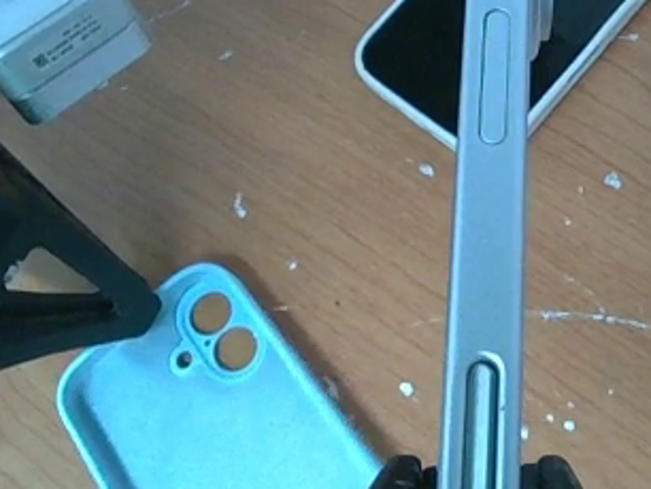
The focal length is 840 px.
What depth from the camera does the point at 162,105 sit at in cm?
35.3

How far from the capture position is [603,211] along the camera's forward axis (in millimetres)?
279

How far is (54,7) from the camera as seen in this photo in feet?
0.742

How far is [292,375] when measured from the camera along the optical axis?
294mm

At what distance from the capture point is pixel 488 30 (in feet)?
0.304

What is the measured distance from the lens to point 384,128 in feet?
1.039

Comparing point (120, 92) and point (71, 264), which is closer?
point (71, 264)

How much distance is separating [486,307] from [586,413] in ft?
0.644

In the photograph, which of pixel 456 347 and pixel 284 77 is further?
pixel 284 77

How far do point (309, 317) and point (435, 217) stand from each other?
0.057 meters

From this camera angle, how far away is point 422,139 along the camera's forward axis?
310 millimetres

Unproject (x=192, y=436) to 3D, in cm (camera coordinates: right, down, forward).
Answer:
(-4.4, 6.5, 29.9)

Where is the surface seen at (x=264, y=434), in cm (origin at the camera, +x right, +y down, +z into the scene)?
(-1.9, 6.4, 29.0)

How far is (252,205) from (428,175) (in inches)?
2.70

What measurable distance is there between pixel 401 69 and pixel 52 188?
0.150 meters

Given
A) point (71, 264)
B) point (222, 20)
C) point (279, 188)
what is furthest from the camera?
point (222, 20)

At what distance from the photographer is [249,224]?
0.322 m

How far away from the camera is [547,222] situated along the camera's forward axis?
11.18 inches

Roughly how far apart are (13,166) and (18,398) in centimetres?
10.1

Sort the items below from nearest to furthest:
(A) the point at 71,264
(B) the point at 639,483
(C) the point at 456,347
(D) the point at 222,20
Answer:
(C) the point at 456,347
(B) the point at 639,483
(A) the point at 71,264
(D) the point at 222,20

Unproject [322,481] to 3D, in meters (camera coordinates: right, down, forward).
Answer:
(0.000, 0.077, 0.278)

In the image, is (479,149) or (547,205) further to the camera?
(547,205)

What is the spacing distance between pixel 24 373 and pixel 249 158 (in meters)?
0.114
